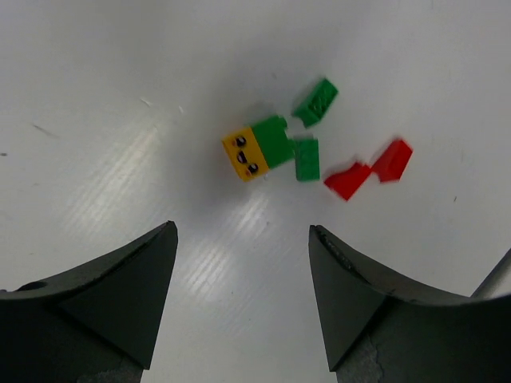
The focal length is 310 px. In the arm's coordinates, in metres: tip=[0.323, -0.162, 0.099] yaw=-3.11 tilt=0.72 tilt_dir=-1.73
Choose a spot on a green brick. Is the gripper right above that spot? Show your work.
Green brick: at (313, 109)
Spot straight below the gripper: (228, 195)
Offset right in the image ≈ 0.059 m
Offset up in the image ≈ 0.063 m
Image right, in the arm's axes = (cos(yaw), sin(yaw)) = (cos(-3.11), sin(-3.11)) = (-1.000, -0.032)
Image up, in the arm's axes = (-sin(yaw), cos(yaw)) = (0.032, -1.000)
Move = offset right × image right + offset up × image up = 0.059 × (-1.000, -0.032) + 0.063 × (0.032, -1.000) = (-0.057, -0.065) m
Goal = tip + move = (0.323, -0.162) + (-0.057, -0.065) = (0.266, -0.227) m
Distance to move = √((-0.057)² + (-0.065)²) = 0.086 m
Lined up (within 0.02 m)? 0.086 ≥ 0.02, so no
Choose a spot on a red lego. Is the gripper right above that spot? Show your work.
Red lego: at (345, 183)
Spot straight below the gripper: (228, 195)
Offset right in the image ≈ 0.088 m
Offset up in the image ≈ 0.010 m
Image right, in the arm's axes = (cos(yaw), sin(yaw)) = (cos(-3.11), sin(-3.11)) = (-1.000, -0.032)
Image up, in the arm's axes = (-sin(yaw), cos(yaw)) = (0.032, -1.000)
Move = offset right × image right + offset up × image up = 0.088 × (-1.000, -0.032) + 0.010 × (0.032, -1.000) = (-0.088, -0.013) m
Goal = tip + move = (0.323, -0.162) + (-0.088, -0.013) = (0.235, -0.175) m
Distance to move = √((-0.088)² + (-0.013)²) = 0.089 m
Lined up (within 0.02 m)? 0.089 ≥ 0.02, so no
